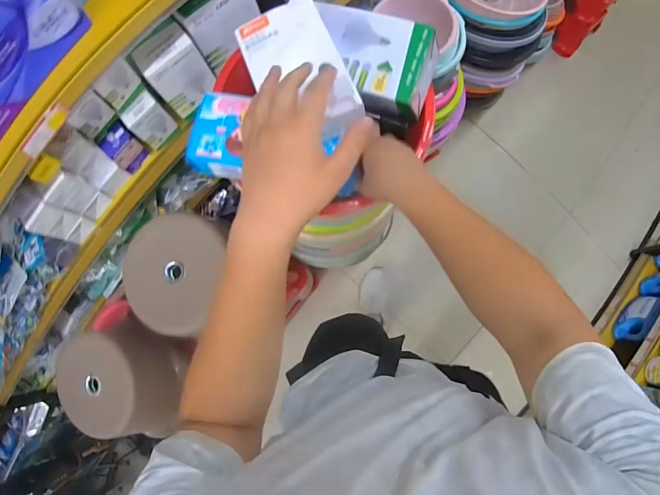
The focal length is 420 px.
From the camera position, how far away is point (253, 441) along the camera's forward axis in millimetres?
392

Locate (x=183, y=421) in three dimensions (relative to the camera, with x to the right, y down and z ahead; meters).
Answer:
(-0.146, 0.168, 0.364)

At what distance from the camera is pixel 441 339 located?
1335mm

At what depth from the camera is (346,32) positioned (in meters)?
0.527

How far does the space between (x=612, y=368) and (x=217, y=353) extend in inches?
13.56

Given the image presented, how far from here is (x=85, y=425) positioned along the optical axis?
74.7 centimetres

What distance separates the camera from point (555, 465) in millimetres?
213

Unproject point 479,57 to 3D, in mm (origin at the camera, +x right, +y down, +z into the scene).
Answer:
(440, -576, 1102)

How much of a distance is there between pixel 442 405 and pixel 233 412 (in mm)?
195

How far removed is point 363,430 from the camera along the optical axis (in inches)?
12.56

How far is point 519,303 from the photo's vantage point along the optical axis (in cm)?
35.5

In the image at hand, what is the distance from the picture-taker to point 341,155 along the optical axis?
1.179 feet

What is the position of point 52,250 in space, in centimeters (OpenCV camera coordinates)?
(-58.3, -0.1, 73.0)

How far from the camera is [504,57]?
1.102 meters

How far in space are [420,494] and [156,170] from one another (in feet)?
2.718

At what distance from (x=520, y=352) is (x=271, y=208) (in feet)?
0.871
